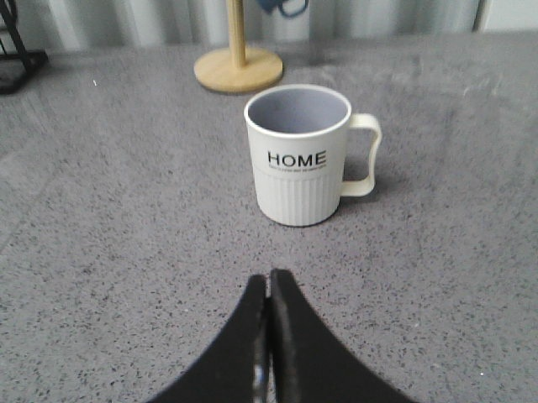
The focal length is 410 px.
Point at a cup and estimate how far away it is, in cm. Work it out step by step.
Location: (298, 122)
Edge pixels: (307, 85), (327, 218)
Size in the image = √((327 − 307)² + (218 − 85)²) = 134 px
True size ≈ 11.4 cm
Depth = focal length × true size ÷ size in the image = 410 × 11.4 ÷ 134 = 34.9 cm
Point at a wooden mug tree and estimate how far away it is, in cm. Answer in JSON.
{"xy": [238, 69], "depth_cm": 57.5}
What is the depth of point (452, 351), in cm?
26.5
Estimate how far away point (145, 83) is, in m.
0.58
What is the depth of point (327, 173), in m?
0.32
